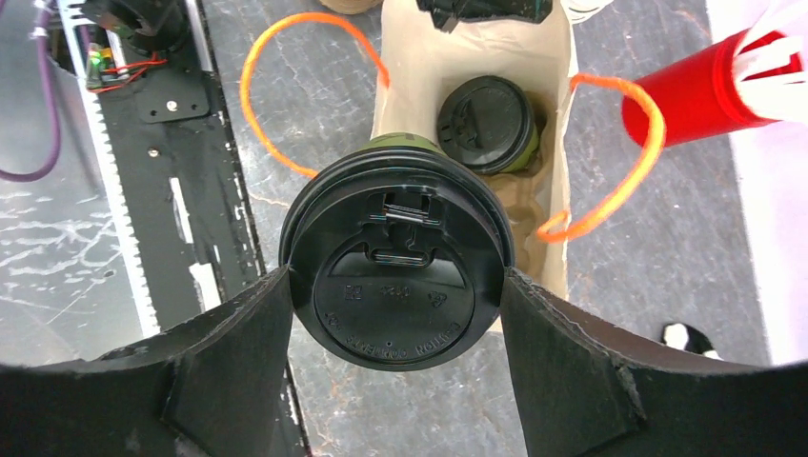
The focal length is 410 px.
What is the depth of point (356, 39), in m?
0.487
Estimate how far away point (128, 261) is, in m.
0.425
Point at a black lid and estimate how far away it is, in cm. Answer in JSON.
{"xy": [486, 123], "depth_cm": 37.0}
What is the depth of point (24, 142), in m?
0.403
